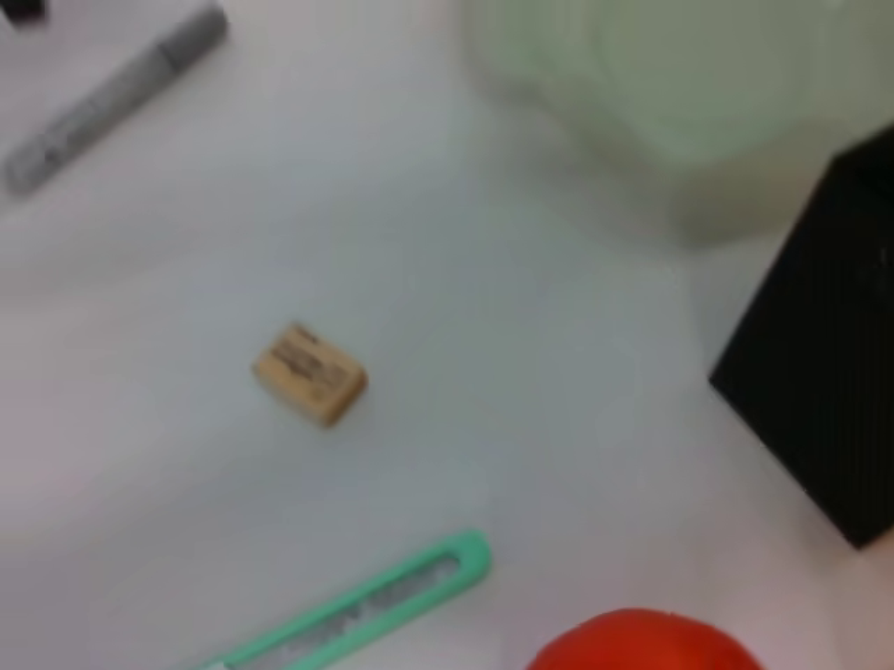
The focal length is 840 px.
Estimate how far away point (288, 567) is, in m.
0.265
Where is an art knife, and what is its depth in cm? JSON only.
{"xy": [356, 607], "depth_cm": 25.7}
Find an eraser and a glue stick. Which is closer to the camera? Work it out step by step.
Eraser: at (310, 374), depth: about 28.5 cm
Glue stick: at (113, 98), depth: about 34.3 cm
Comparison: 28.5 < 34.3
Answer: eraser
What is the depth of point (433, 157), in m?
0.344
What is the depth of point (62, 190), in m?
0.334
